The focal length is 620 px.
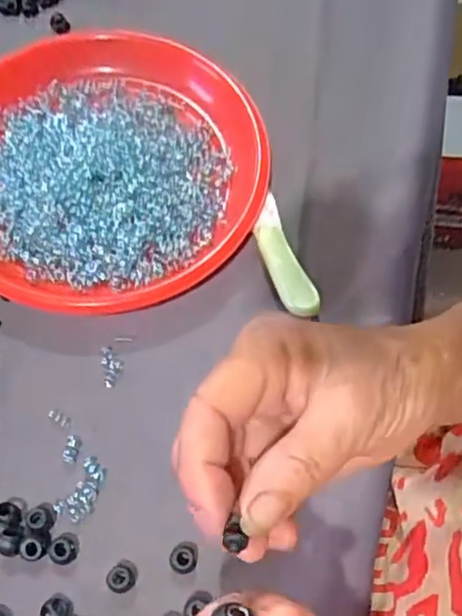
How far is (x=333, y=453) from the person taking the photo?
205 mm

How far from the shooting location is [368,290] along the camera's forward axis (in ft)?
1.377

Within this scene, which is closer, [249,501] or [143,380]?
[249,501]

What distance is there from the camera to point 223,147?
0.466 meters

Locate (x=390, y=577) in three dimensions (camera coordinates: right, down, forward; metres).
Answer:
(0.091, 0.155, 0.337)

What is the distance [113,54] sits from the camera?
49.8cm

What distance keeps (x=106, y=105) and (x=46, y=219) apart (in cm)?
11.4

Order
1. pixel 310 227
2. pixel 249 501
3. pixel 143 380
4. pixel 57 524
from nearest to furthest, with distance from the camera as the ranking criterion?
pixel 249 501
pixel 57 524
pixel 143 380
pixel 310 227

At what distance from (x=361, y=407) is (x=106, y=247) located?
0.253 m

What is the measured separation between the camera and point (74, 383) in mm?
383

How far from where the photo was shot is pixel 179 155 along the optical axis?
18.14 inches

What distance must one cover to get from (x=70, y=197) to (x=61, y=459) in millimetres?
177

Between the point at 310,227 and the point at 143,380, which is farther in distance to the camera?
the point at 310,227

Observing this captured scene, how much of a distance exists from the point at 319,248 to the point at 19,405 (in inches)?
8.67

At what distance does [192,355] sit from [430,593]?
0.649ft

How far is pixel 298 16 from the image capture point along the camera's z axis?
82.3 centimetres

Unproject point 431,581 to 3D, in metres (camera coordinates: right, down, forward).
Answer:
(0.100, 0.136, 0.294)

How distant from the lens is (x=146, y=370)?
1.298ft

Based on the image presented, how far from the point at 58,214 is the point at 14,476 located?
17.8cm

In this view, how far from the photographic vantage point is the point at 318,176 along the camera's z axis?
1.501 ft

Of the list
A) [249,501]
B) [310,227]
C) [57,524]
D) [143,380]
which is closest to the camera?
[249,501]

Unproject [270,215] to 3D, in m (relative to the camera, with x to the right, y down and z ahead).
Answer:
(0.025, -0.058, 0.441)

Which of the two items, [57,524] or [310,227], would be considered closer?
[57,524]
